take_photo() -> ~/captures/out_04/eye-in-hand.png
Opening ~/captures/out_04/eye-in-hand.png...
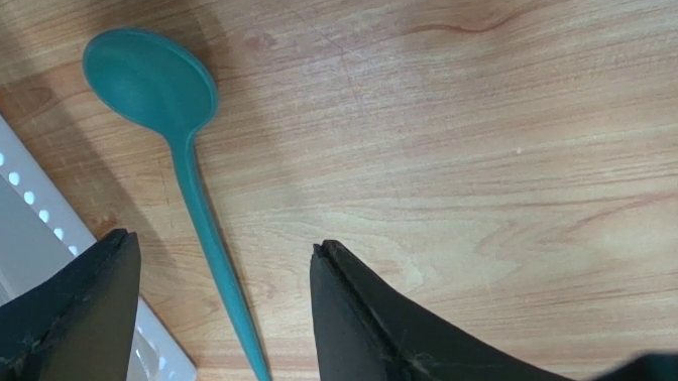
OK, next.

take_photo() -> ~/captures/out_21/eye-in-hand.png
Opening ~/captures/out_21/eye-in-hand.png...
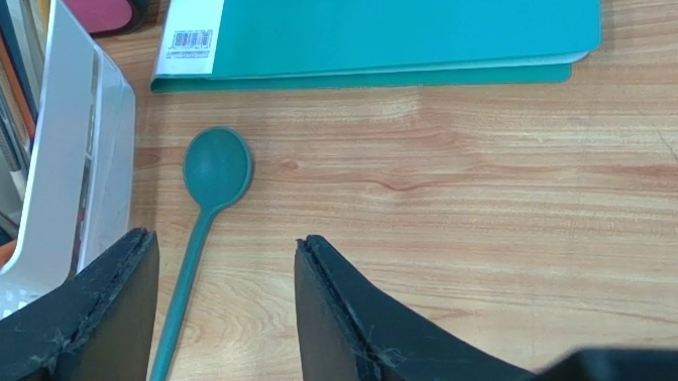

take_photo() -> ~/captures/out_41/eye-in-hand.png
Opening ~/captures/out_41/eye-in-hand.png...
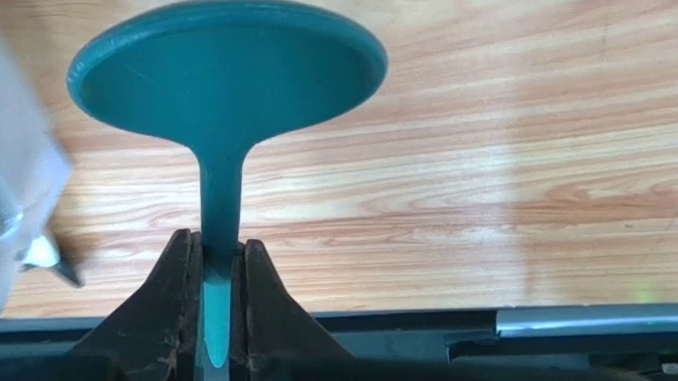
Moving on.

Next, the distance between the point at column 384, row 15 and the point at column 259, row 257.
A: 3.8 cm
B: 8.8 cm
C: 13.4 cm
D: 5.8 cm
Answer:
C
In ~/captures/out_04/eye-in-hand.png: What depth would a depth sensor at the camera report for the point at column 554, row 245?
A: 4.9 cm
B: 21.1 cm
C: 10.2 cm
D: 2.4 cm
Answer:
B
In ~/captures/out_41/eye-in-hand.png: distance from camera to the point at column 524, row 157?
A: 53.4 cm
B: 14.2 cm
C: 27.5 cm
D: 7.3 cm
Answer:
C
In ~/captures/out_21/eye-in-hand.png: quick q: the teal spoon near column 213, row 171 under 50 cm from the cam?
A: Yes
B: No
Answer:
A
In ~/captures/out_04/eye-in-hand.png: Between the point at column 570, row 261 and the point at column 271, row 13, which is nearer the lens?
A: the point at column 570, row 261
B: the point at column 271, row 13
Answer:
B
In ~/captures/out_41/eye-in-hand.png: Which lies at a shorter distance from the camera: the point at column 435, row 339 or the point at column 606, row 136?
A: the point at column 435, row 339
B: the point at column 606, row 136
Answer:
B
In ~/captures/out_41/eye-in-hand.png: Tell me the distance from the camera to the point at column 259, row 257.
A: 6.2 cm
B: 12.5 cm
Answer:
B
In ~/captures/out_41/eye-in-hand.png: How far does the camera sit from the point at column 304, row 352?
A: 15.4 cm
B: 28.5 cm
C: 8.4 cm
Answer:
C
